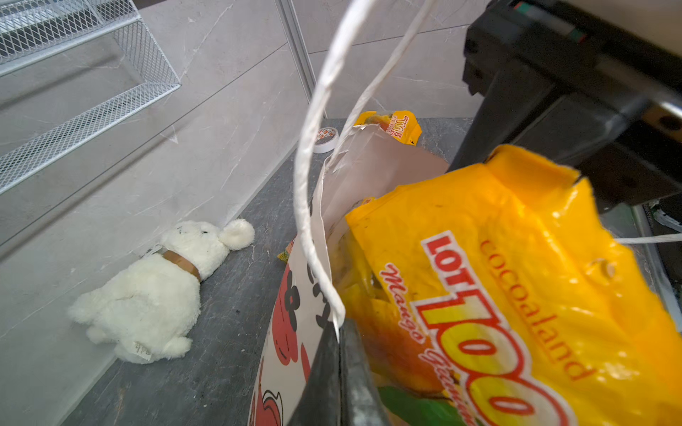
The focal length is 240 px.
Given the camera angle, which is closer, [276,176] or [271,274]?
[271,274]

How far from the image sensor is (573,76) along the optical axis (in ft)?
0.287

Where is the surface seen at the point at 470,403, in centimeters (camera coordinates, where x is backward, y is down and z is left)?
(-9.2, 7.3, -5.0)

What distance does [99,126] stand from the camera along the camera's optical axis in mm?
308

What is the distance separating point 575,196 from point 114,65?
58.8 centimetres

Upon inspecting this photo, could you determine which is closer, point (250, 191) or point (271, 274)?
point (271, 274)

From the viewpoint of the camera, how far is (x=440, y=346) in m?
0.096

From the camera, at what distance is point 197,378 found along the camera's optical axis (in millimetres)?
356

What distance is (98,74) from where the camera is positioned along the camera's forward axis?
14.87 inches

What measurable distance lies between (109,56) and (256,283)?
427 mm

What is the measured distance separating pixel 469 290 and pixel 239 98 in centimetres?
65.1

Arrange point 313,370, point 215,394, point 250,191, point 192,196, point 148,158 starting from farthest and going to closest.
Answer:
1. point 250,191
2. point 192,196
3. point 148,158
4. point 215,394
5. point 313,370

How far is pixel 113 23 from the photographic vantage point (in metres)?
0.305

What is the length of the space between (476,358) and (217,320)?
1.445ft

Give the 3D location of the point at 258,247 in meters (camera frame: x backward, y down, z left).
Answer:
(-0.502, 0.090, 0.175)

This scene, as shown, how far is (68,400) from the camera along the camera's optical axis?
0.383 meters
